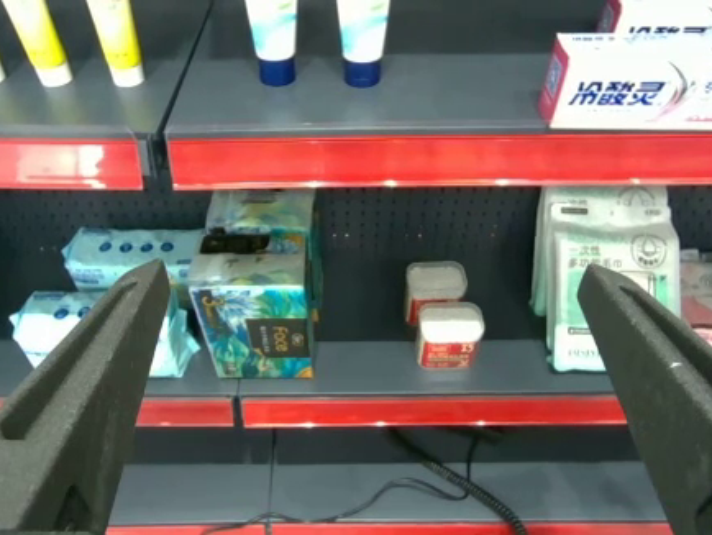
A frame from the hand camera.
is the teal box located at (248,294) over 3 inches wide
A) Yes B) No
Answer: A
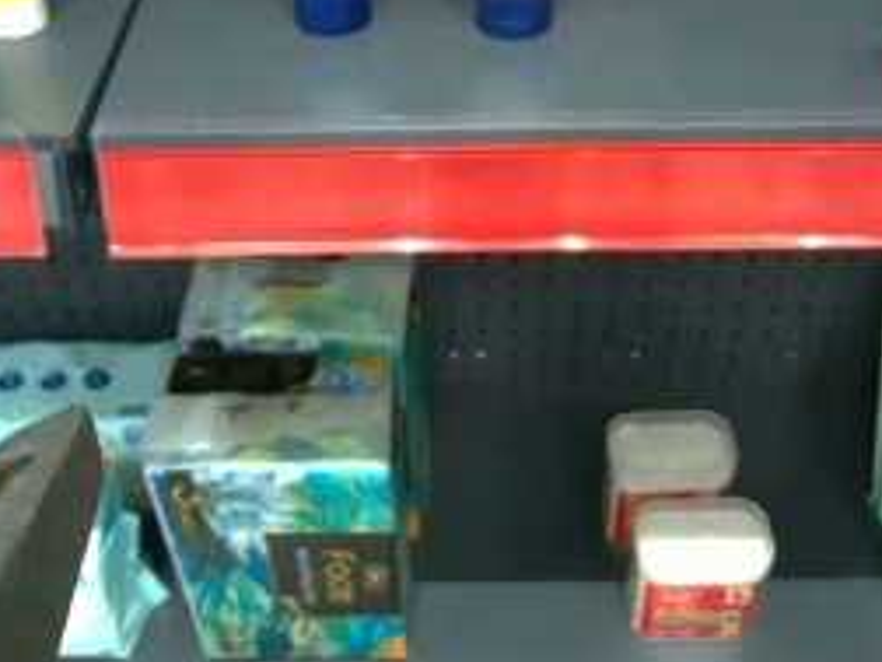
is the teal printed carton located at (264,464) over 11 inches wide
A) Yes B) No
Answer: B
